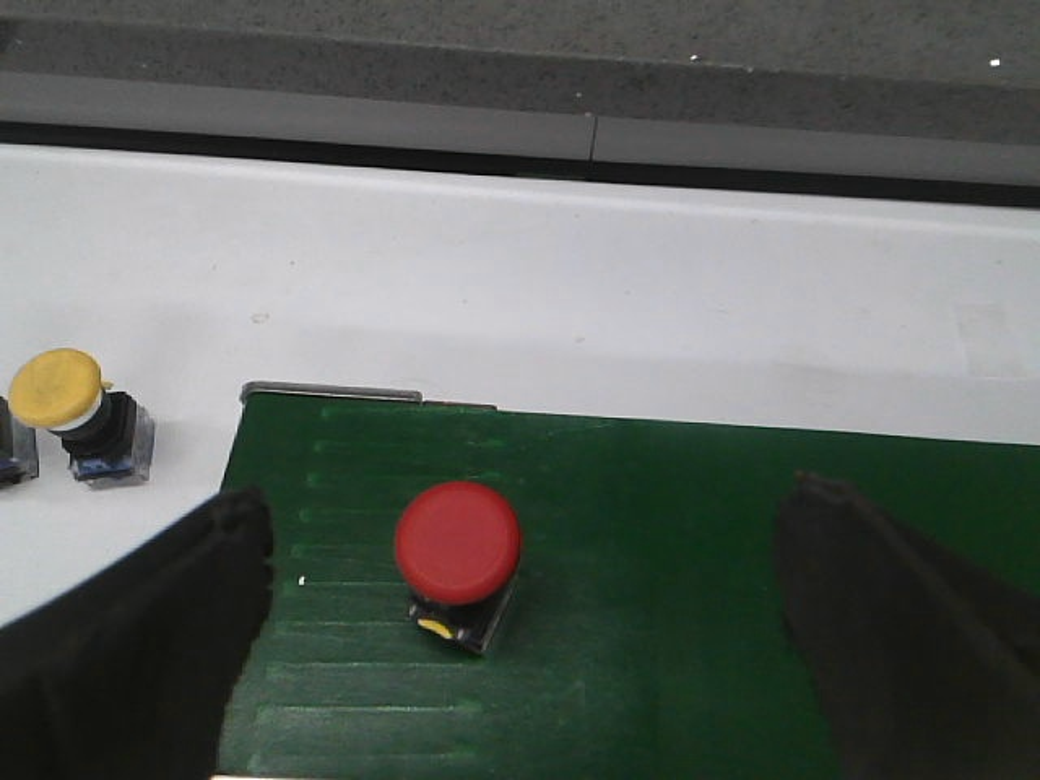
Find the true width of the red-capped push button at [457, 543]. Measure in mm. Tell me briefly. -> Width-wise, the red-capped push button at [457, 543] comes in at 42 mm.
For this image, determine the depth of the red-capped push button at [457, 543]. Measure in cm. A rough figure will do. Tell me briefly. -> In camera coordinates, the red-capped push button at [457, 543] has a depth of 26 cm.
